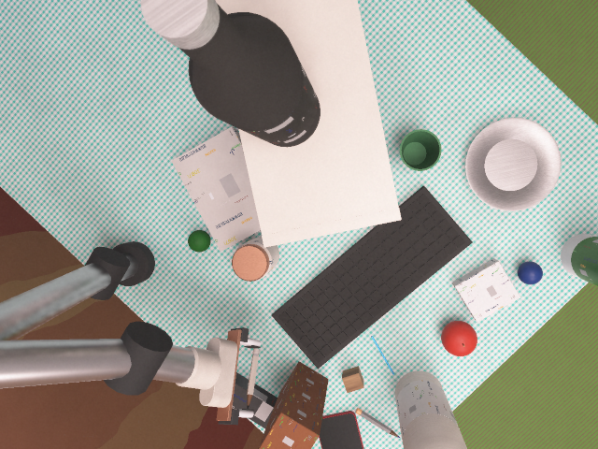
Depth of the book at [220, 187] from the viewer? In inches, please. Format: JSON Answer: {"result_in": 31.5}
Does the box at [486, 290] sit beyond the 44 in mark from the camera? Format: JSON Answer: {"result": false}
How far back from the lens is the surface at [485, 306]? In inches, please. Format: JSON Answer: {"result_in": 29.9}
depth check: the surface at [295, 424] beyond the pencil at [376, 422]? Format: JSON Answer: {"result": false}
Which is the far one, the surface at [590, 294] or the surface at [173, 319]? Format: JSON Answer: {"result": "surface at [590, 294]"}
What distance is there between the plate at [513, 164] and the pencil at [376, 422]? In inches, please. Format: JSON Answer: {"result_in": 20.5}
